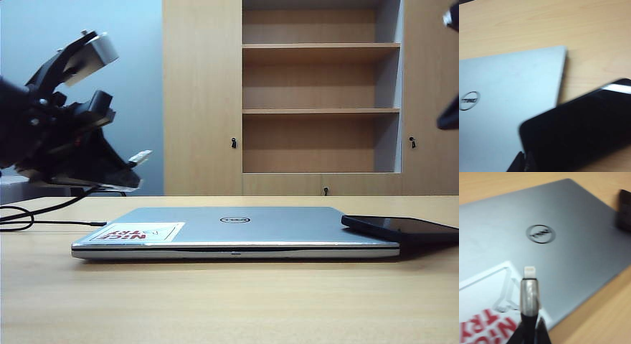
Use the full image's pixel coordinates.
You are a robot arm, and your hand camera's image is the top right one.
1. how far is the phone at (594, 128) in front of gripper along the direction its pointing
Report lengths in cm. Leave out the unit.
9.9
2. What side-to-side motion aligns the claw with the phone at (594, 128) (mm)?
right 66
